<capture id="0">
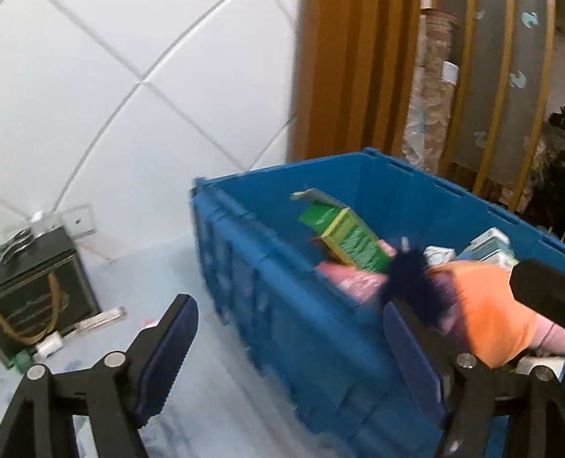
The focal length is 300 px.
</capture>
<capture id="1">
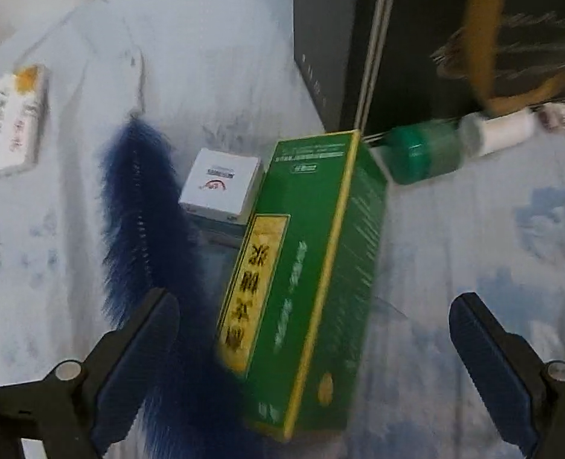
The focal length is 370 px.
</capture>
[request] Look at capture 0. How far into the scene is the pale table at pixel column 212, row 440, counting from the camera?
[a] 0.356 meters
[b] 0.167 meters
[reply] [a] 0.356 meters
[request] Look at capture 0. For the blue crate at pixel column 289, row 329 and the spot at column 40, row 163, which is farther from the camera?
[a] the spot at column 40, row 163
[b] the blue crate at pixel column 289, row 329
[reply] [a] the spot at column 40, row 163
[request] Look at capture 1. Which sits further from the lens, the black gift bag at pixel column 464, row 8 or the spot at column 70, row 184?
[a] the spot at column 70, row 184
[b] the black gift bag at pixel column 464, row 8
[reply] [a] the spot at column 70, row 184
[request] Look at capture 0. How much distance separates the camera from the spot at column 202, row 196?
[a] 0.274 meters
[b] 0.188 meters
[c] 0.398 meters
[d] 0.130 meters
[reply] [c] 0.398 meters
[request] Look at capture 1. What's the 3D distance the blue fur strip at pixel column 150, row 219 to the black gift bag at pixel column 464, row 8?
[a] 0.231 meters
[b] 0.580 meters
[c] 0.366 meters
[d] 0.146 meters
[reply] [a] 0.231 meters
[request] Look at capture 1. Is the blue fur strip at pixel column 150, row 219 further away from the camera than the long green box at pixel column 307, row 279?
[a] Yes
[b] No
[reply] [a] Yes
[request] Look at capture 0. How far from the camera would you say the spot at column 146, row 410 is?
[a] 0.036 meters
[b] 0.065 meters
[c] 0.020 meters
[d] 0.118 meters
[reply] [b] 0.065 meters
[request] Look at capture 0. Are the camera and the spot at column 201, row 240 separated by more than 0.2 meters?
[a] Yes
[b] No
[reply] [a] Yes
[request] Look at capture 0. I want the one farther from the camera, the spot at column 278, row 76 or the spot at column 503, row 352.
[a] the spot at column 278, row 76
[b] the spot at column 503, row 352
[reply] [a] the spot at column 278, row 76
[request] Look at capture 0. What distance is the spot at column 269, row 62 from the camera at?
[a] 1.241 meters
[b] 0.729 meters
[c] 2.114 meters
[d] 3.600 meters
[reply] [b] 0.729 meters
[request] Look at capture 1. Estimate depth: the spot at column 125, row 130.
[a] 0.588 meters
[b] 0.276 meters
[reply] [b] 0.276 meters
